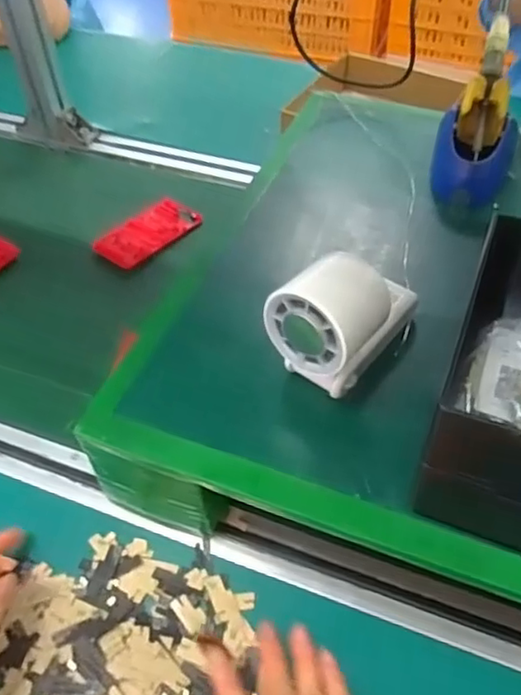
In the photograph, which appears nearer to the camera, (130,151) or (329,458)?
(329,458)

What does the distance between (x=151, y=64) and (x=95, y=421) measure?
952 millimetres

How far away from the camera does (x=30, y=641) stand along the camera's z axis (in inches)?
17.10

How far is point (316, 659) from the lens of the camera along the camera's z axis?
41.3 cm

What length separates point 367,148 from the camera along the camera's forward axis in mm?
621

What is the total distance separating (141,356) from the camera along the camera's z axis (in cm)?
46.7

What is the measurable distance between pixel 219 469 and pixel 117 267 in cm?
34.6

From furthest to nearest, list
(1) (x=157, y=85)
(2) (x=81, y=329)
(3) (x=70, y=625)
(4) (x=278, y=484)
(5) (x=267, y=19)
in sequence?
(5) (x=267, y=19) → (1) (x=157, y=85) → (2) (x=81, y=329) → (3) (x=70, y=625) → (4) (x=278, y=484)

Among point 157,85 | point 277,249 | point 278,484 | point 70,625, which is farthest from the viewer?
point 157,85

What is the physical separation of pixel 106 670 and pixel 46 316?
1.127ft

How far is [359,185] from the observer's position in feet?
1.921

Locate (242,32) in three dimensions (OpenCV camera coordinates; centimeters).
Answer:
(-5.1, -89.6, 172.8)

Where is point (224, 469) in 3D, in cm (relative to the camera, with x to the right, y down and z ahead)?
(-2.2, 7.8, 40.0)

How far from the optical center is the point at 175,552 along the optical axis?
18.67 inches

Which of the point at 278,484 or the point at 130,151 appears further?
the point at 130,151

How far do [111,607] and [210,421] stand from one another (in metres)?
0.153

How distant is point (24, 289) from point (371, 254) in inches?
14.40

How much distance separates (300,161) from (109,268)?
23.7 centimetres

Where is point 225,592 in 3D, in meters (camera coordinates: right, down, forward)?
(-0.024, 0.174, 0.450)

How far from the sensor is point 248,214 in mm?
576

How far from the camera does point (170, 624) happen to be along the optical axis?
43.9 cm

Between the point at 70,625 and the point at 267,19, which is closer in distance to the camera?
the point at 70,625

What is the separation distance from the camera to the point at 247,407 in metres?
0.428
